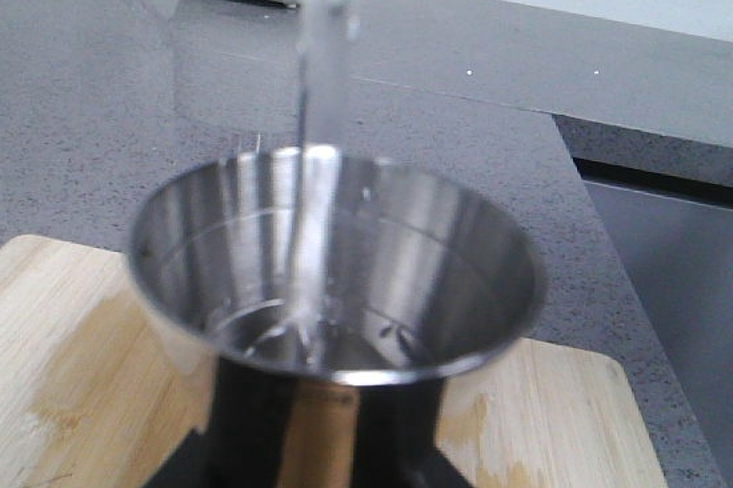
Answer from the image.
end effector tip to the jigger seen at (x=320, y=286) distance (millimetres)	34
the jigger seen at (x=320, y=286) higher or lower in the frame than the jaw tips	higher
